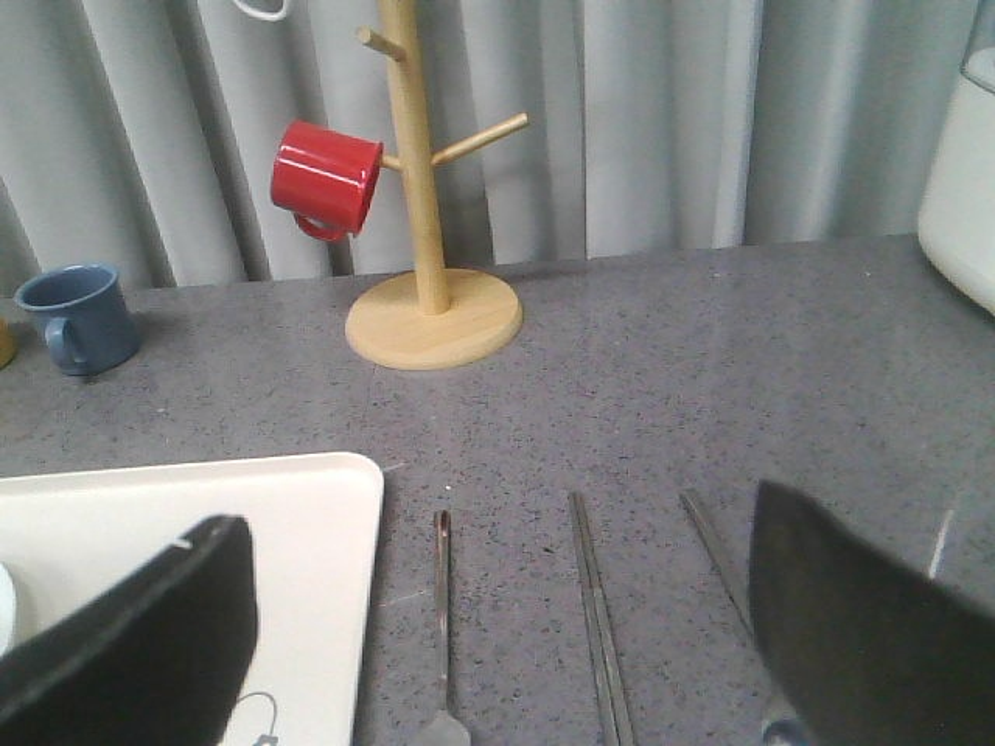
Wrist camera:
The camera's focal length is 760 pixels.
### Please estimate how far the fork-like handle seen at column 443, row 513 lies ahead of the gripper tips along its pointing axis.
About 298 millimeters, forward only.

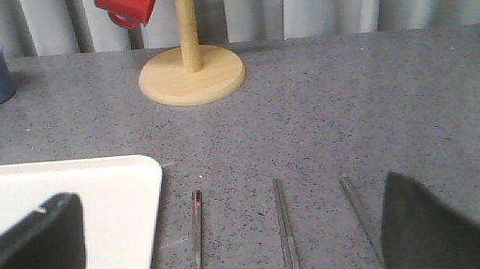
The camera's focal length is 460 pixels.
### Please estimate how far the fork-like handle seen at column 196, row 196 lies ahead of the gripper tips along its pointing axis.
About 293 millimeters, forward only.

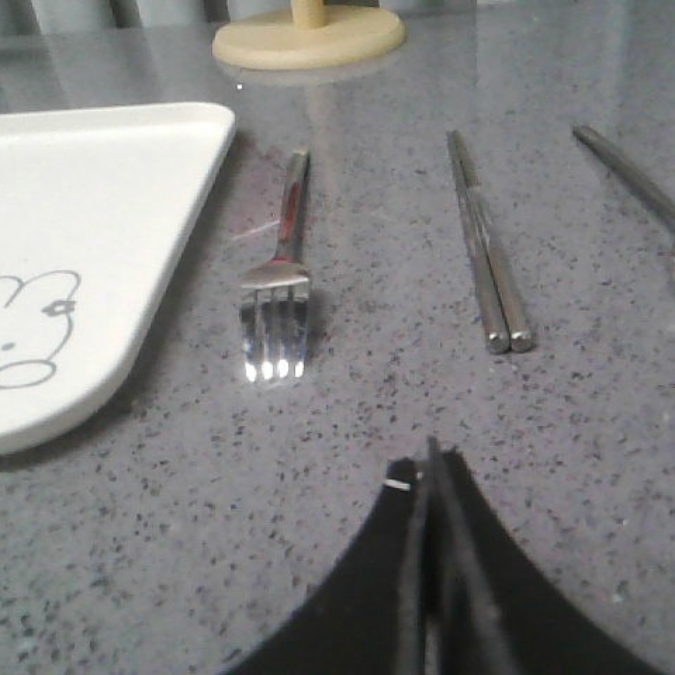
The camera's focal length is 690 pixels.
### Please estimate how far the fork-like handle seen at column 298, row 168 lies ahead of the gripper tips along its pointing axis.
About 248 millimeters, forward only.

